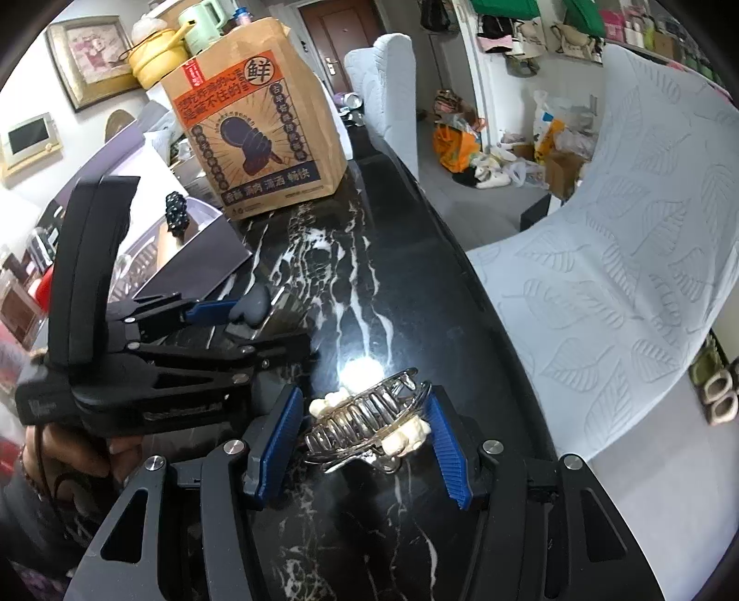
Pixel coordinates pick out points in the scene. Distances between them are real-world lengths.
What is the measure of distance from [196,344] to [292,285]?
104mm

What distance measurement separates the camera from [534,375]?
383 mm

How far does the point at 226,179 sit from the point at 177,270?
5.67 inches

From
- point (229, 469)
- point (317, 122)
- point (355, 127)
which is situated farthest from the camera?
point (355, 127)

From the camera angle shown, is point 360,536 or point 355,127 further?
point 355,127

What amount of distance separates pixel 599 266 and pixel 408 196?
447 mm

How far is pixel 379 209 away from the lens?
26.4 centimetres

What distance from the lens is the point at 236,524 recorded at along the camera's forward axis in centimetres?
4.6

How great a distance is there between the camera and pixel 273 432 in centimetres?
8.3

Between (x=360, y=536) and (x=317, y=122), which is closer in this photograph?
(x=360, y=536)

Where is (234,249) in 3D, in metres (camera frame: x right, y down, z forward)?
(-0.133, -0.068, 0.265)

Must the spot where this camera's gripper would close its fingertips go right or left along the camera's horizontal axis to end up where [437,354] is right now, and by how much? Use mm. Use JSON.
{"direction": "right", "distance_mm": 40}

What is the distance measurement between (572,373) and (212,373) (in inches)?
18.53

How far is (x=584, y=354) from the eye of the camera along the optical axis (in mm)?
362

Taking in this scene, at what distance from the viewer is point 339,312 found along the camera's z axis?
19.5cm

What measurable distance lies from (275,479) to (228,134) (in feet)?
1.110

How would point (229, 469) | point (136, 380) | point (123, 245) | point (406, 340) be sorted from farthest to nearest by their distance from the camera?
point (123, 245) > point (406, 340) > point (136, 380) > point (229, 469)

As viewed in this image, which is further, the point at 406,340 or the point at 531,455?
the point at 406,340

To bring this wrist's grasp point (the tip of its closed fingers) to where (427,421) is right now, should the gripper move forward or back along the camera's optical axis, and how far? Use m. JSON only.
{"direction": "back", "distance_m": 0.021}

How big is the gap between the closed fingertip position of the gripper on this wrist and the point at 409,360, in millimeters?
39

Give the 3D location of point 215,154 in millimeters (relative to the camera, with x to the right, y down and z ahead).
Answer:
(-180, -196, 270)

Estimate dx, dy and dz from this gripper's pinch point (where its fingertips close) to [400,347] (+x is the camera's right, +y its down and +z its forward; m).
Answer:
(0.020, -0.018, 0.035)

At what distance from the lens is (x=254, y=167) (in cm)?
28.4

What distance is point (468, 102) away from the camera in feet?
5.033

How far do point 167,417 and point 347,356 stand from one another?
108 millimetres

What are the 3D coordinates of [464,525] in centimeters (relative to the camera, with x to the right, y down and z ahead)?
(4.5, 9.4, 9.6)

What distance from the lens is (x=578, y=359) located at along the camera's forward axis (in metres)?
0.362
